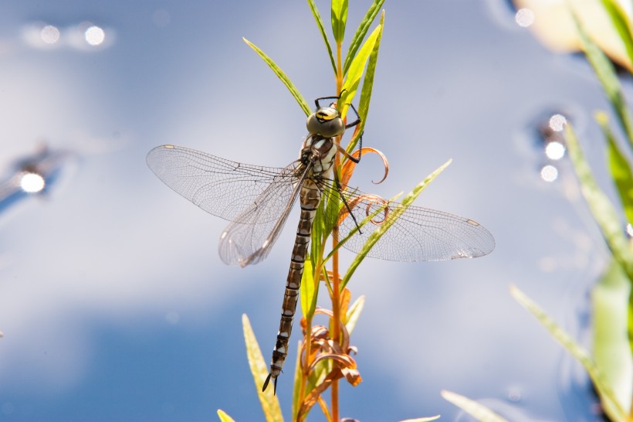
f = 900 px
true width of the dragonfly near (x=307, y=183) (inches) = 4
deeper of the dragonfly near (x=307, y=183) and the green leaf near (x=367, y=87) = dragonfly
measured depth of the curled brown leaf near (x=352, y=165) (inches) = 8
